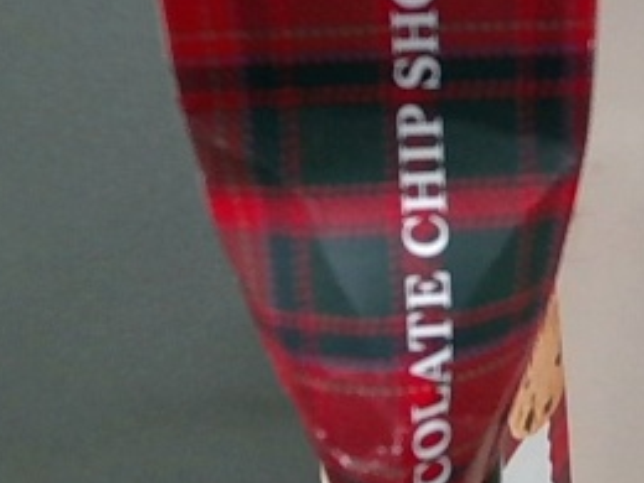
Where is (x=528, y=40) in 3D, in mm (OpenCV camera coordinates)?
(18, -18, 83)

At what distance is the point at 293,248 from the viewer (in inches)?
3.64

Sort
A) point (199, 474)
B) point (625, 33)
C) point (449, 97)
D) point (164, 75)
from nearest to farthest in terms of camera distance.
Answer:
point (449, 97), point (625, 33), point (164, 75), point (199, 474)

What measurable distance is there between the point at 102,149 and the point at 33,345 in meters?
0.060

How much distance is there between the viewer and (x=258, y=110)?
88mm

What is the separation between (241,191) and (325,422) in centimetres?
2.5

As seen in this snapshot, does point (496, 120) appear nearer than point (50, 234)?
Yes

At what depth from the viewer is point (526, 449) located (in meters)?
0.165

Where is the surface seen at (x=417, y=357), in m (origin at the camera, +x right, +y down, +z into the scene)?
(0.009, 0.011, 0.095)

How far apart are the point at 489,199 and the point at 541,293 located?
0.042 feet

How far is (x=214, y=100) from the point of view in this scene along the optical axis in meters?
0.088

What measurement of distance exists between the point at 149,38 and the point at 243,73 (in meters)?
0.167

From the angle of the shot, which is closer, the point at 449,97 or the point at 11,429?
the point at 449,97

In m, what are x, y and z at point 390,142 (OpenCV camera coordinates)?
(0.006, -0.009, 0.088)

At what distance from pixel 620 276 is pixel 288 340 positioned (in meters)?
0.164

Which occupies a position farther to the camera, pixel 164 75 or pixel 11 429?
pixel 11 429

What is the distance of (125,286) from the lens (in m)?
0.271

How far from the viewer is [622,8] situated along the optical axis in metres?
0.218

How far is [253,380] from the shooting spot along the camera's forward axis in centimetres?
27.2

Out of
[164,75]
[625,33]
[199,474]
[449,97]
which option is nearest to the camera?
[449,97]

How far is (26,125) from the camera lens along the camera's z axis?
0.262 metres

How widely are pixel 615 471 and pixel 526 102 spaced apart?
7.80 inches

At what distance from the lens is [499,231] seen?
0.296 ft
